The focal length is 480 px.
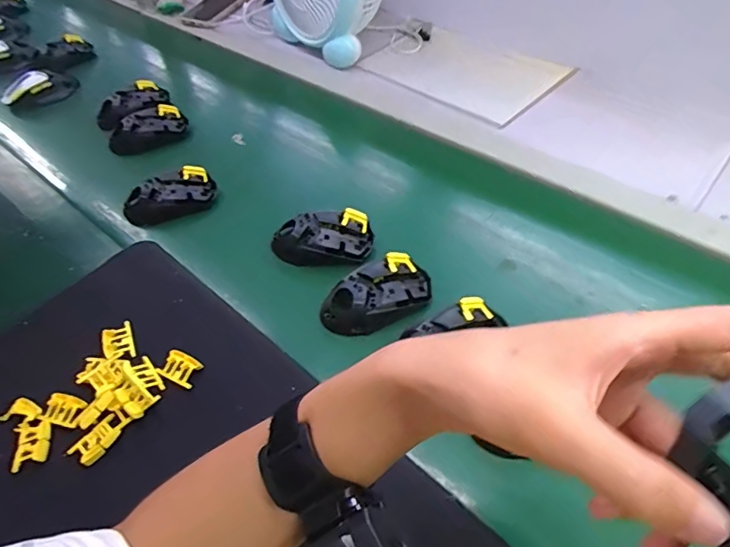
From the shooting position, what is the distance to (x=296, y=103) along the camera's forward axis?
3.509 feet

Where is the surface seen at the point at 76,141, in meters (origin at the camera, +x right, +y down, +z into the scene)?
(-0.522, -0.239, 0.872)

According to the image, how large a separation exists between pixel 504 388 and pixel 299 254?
379mm

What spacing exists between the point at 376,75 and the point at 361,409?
2.426ft

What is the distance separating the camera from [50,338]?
1.726ft

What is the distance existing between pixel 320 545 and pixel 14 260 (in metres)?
0.55

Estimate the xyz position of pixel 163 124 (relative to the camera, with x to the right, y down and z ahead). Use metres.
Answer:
(-0.299, -0.220, 0.714)

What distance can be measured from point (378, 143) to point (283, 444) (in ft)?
2.25

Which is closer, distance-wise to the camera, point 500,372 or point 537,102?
point 500,372

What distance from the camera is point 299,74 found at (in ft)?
2.95

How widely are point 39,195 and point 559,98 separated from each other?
0.77 metres

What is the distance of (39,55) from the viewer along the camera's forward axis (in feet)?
2.85

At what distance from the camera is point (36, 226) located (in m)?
0.60

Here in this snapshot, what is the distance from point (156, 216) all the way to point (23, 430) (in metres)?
0.28

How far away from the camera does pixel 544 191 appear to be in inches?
24.26

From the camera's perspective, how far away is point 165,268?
0.53m

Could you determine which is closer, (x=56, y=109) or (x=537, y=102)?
(x=537, y=102)

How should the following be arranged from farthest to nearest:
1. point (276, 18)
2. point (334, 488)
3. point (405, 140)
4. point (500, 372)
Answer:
point (276, 18)
point (405, 140)
point (334, 488)
point (500, 372)

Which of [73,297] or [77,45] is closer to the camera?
[73,297]

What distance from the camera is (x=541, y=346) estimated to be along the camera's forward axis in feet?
0.67

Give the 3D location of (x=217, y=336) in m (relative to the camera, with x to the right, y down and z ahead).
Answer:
(-0.179, 0.077, 0.586)

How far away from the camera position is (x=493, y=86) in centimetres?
85.0

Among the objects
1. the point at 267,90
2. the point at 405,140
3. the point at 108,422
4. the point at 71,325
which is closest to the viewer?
the point at 108,422
